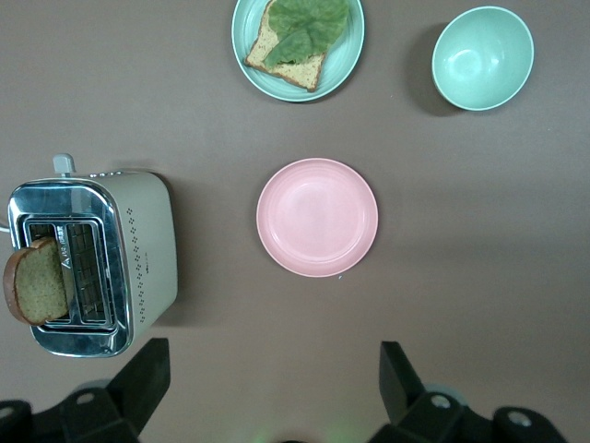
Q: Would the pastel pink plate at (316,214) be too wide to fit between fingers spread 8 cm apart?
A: Yep
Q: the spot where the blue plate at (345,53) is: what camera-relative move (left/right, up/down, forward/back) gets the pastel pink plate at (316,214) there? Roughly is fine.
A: Right 4 cm, then up 24 cm, then back 6 cm
